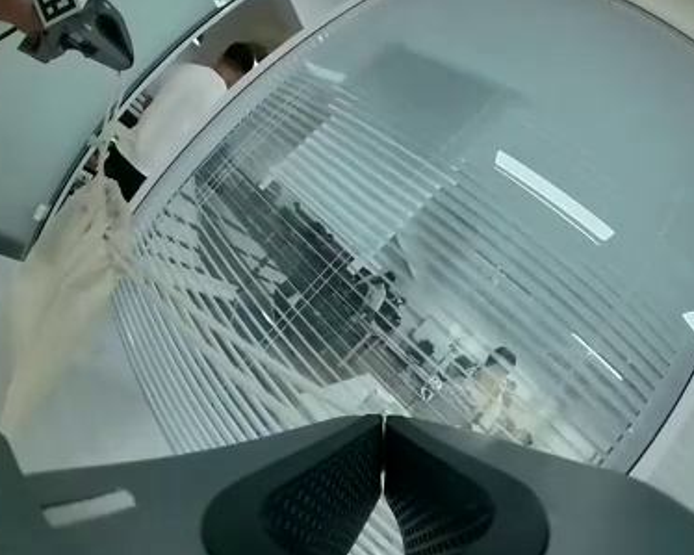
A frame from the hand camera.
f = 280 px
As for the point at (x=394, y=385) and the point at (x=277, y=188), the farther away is the point at (x=277, y=188).
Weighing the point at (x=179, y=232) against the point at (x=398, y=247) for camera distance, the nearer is the point at (x=398, y=247).
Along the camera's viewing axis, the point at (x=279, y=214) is 52 cm out.
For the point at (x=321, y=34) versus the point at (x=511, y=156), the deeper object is the point at (x=321, y=34).
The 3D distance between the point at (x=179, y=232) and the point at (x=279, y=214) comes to 27 cm.
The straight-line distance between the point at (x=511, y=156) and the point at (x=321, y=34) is 60 cm.
